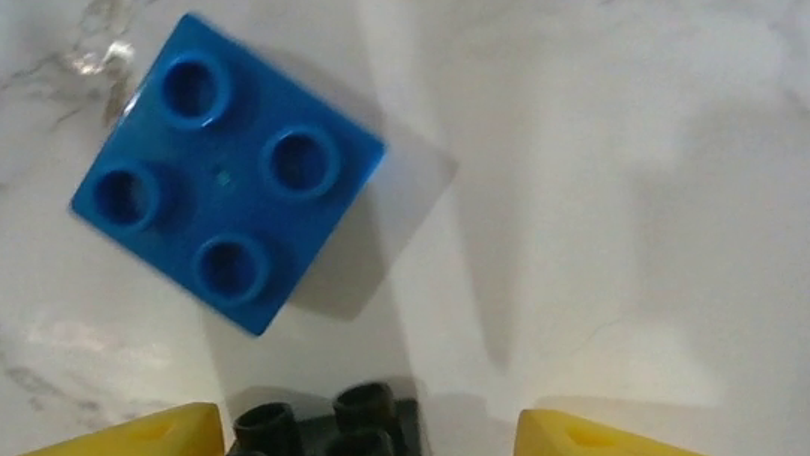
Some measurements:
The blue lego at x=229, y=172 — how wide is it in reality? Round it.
Just about 3 cm.
